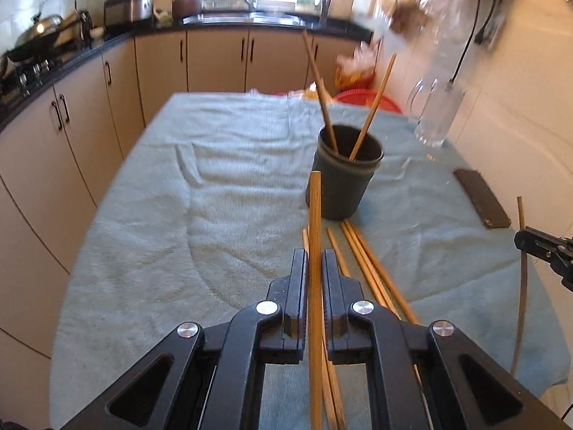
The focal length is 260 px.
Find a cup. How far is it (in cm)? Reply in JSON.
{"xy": [344, 173], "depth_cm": 28.3}
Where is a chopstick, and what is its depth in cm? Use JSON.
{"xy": [315, 246], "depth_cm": 11.9}
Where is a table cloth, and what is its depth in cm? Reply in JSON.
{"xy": [216, 213], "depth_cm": 30.8}
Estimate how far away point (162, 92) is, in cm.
133.6
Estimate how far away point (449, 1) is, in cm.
55.2
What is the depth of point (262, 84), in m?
1.439
